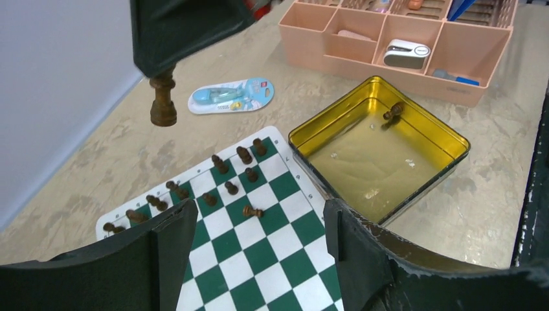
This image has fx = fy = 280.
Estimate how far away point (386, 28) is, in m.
0.44
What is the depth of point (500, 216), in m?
0.34
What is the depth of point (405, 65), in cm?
43.6
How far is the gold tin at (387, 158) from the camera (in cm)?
39.2
